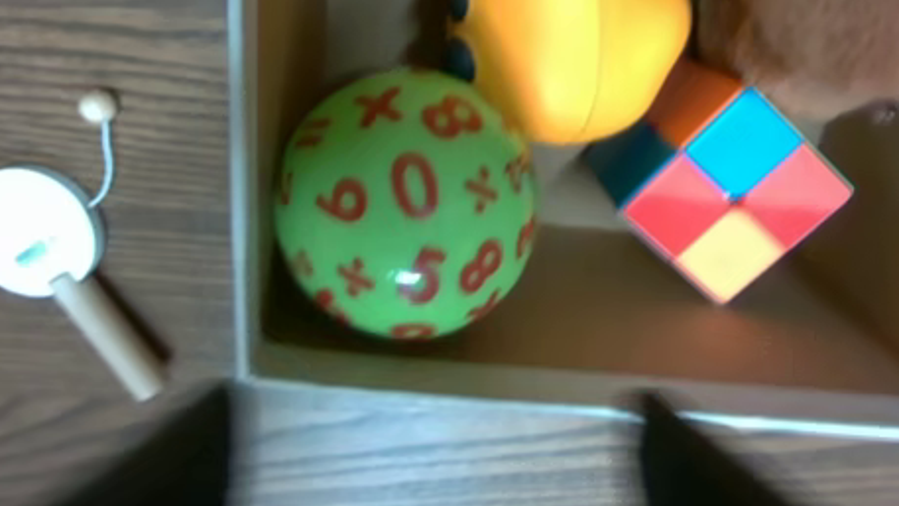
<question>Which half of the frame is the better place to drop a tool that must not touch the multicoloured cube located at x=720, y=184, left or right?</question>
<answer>Left.</answer>
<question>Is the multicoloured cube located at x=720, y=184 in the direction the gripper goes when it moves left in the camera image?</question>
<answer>No.</answer>
